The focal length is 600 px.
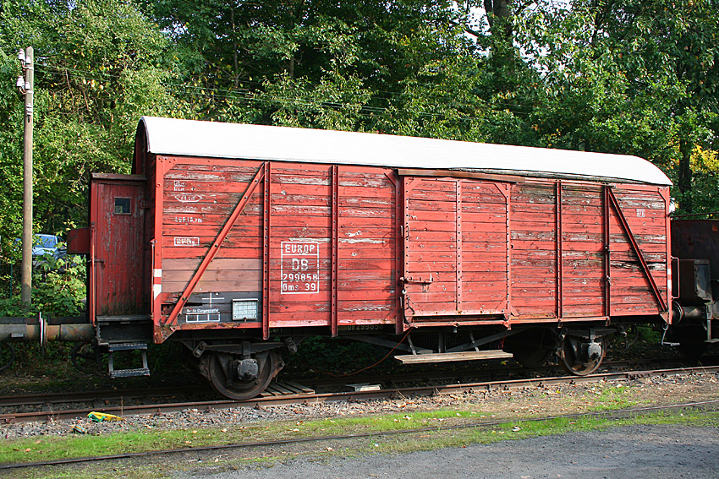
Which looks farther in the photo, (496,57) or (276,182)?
(496,57)

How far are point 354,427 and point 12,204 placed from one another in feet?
37.4

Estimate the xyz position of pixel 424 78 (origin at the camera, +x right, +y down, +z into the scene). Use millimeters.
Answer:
(2093, -5200, 19250)

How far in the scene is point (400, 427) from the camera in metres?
7.34

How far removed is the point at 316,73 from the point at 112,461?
17.5 meters

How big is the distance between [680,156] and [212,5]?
1636 centimetres

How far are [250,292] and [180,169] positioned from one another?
1.94 metres

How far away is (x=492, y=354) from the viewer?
980 cm

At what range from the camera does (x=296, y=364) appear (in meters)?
11.6

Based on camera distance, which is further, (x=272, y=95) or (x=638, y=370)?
(x=272, y=95)

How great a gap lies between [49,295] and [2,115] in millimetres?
5221

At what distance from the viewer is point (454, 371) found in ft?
37.2

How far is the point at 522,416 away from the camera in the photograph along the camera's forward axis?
26.3 ft

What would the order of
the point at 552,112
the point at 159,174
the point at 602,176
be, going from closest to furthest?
1. the point at 159,174
2. the point at 602,176
3. the point at 552,112

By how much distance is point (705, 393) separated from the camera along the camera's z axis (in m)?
9.70

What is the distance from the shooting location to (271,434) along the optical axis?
6988 millimetres

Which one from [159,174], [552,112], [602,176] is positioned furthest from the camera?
[552,112]

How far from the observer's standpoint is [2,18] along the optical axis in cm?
1511

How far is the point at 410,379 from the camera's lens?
10.3 meters

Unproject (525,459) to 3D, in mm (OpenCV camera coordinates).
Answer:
(1671, 2219, 5980)

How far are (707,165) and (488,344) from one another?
14.2 meters

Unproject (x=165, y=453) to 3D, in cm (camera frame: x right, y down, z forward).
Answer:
(-200, 220, 613)

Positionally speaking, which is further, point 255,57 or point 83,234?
point 255,57
